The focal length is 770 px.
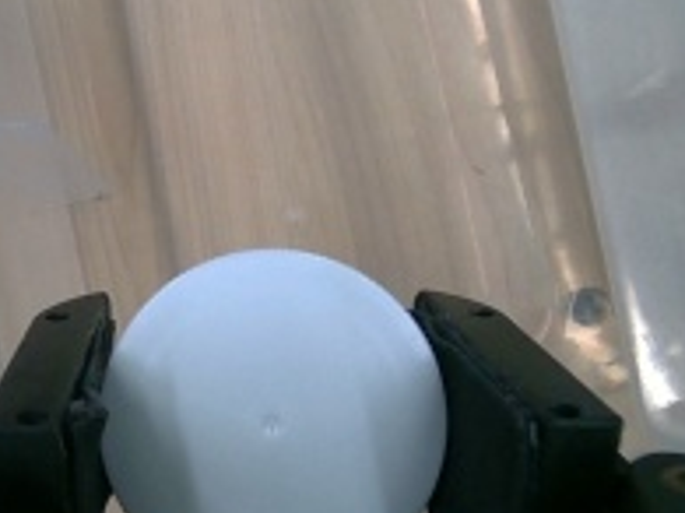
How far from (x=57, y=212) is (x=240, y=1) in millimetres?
86

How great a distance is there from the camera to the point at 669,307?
0.25m

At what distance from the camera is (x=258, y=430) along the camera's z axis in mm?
73

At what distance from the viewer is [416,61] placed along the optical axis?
0.24 m

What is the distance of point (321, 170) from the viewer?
9.33 inches

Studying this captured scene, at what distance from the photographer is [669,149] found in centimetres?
25.2

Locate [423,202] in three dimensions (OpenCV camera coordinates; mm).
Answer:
(23, -16, 241)

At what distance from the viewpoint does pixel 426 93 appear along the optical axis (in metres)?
0.24

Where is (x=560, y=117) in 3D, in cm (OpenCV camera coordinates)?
(6.4, -4.1, 24.8)

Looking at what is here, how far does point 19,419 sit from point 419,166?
0.616ft

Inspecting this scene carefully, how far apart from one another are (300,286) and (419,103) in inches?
6.85

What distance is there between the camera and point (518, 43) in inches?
9.74

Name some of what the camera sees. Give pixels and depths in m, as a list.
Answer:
- white ball (272, 416): 0.073 m

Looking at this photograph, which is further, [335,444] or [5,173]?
[5,173]

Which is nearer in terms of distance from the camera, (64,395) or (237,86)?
(64,395)

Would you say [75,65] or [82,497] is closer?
[82,497]

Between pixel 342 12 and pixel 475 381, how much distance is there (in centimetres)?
18.5

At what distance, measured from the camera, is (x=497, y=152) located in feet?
0.80
